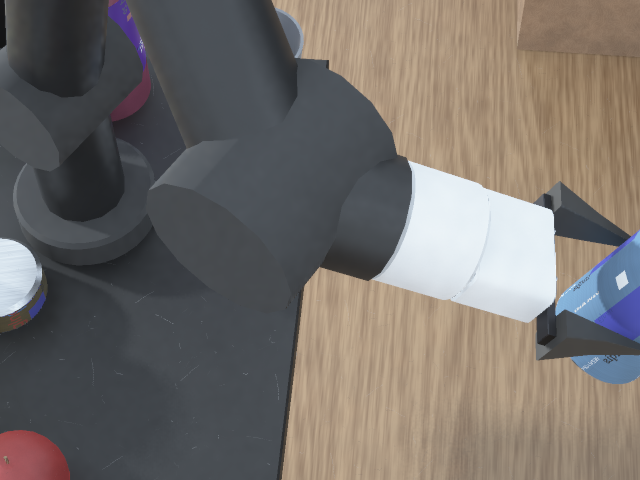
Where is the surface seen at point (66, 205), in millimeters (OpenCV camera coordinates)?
(-228, -31, 1210)

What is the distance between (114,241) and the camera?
122.3 centimetres

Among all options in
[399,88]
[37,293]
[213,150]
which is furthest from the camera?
[399,88]

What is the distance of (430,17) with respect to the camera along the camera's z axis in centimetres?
228.9

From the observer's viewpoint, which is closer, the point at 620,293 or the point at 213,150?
the point at 213,150

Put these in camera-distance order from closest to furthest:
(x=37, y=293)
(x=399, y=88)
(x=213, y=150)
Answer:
(x=213, y=150)
(x=37, y=293)
(x=399, y=88)

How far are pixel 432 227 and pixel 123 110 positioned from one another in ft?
2.070

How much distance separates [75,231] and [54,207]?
0.095 feet

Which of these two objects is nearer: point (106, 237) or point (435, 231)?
point (435, 231)

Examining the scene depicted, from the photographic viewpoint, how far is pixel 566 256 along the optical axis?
6.632 feet

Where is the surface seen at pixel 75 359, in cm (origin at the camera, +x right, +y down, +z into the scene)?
(-21.6, 10.6, 119.1)

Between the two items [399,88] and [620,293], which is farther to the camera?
[399,88]

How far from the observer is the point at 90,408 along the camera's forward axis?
3.819 feet

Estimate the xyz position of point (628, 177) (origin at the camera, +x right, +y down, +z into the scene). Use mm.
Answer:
(482, -98, 2101)

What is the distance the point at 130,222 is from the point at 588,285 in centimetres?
50.9

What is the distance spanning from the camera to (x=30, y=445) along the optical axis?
1.067 m

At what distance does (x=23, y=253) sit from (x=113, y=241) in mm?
81

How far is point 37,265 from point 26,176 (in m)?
0.100

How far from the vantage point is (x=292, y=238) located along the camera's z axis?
0.722 m

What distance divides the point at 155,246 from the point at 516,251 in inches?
20.78

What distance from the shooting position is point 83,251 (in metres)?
1.221

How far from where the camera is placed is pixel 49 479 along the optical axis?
1.059 meters

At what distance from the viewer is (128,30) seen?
125.6 centimetres
